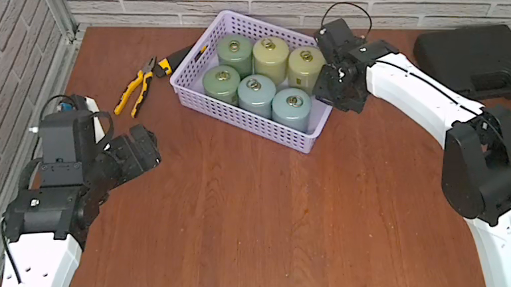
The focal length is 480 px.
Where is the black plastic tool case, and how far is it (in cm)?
(488, 62), 108.9 cm
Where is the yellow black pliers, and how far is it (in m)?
(153, 68), 1.128 m
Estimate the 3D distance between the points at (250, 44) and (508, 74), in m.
0.576
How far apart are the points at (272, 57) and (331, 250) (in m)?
0.418
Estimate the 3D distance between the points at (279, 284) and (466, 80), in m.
0.584
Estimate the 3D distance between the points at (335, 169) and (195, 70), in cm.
38.5
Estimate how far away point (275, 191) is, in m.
0.953
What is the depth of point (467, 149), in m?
0.573
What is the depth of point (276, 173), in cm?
97.7
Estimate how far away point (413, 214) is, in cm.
92.5
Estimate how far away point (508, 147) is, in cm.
59.6
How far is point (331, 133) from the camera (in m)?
1.039
